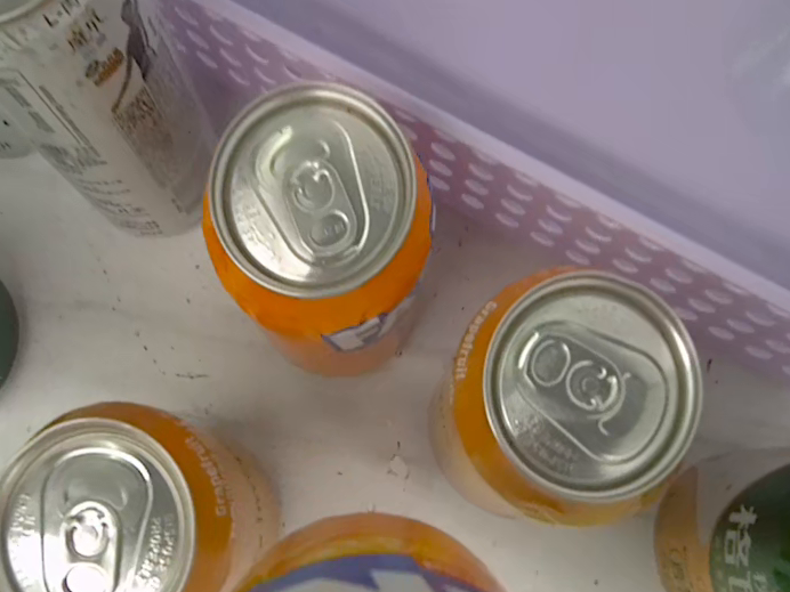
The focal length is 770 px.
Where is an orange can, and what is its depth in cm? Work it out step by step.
Pixel: (315, 200)
Edges: (204, 204), (429, 249)
Size in the image = √((429 - 204)² + (249 - 204)²) = 229 px
Physical size ≈ 6.1 cm
Distance = focal length × physical size / size in the image = 770 × 6.1 / 229 = 20.5 cm
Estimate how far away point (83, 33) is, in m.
0.193
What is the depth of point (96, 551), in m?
0.192
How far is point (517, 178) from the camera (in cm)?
24.3
